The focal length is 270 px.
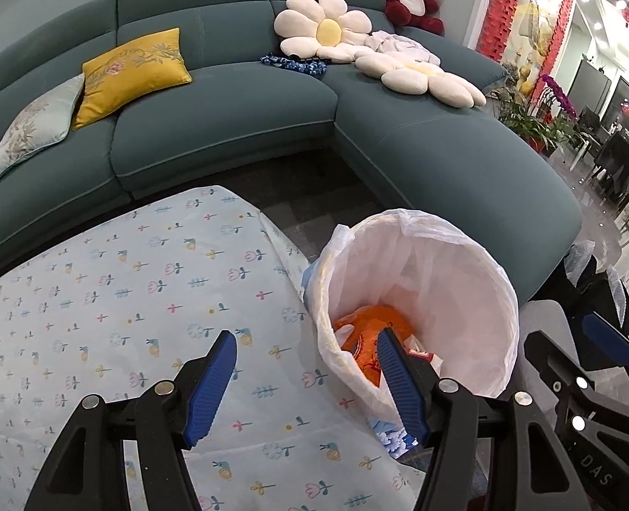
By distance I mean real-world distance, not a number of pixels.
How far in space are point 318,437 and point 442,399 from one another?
184mm

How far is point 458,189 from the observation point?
529 millimetres

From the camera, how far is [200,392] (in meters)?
0.074

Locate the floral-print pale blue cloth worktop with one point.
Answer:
(126, 292)

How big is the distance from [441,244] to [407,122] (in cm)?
46.7

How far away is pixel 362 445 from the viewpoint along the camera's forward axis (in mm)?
202

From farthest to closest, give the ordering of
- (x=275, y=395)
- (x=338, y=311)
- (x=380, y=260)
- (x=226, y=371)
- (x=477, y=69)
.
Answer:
(x=477, y=69) > (x=338, y=311) > (x=380, y=260) > (x=275, y=395) > (x=226, y=371)

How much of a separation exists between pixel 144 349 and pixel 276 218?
30.19 inches

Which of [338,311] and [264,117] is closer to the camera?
[338,311]

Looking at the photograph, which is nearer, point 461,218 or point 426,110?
point 461,218

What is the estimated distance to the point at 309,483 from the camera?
17.8 cm

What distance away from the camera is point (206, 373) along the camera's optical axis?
0.270 ft

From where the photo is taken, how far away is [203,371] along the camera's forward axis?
83 mm

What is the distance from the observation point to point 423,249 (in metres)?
0.359

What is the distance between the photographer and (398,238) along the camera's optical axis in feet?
1.152

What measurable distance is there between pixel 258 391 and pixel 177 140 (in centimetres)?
66.3

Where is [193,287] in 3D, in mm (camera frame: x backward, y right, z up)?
(-280, -133, -35)

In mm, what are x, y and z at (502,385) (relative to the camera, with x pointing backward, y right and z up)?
(-211, 197, -133)
